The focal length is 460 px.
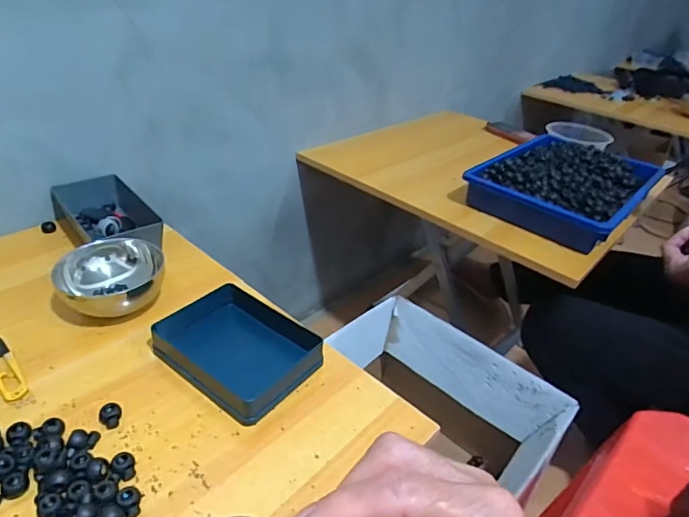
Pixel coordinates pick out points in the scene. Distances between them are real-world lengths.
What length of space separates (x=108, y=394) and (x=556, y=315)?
0.682 metres

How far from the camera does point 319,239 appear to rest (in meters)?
1.170

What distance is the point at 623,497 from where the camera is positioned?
0.423 m

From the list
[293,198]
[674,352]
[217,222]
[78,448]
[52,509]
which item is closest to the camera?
[52,509]

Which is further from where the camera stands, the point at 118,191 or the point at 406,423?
the point at 118,191

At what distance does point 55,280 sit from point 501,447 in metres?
0.844

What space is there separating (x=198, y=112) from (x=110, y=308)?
0.392 metres

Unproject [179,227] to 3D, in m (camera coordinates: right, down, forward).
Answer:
(-0.293, -0.055, 0.823)

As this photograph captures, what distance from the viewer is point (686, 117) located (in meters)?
1.521

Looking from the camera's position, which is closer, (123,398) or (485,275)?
(123,398)

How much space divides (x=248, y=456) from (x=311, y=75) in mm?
729

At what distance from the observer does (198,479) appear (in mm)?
371

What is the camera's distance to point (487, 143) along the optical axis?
1132mm

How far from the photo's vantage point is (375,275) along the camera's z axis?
1.437 meters

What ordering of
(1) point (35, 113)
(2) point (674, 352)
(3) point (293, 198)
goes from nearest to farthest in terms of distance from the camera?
(1) point (35, 113), (2) point (674, 352), (3) point (293, 198)

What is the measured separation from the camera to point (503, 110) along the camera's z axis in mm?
1572

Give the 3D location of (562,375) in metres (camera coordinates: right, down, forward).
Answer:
(0.370, 0.199, 0.789)

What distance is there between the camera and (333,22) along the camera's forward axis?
0.863 metres

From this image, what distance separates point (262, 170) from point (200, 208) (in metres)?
0.152

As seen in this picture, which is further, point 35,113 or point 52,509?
point 35,113

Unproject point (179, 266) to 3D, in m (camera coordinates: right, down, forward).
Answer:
(-0.220, 0.011, 0.618)

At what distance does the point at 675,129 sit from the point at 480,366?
1275 millimetres

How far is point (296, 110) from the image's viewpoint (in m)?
0.918
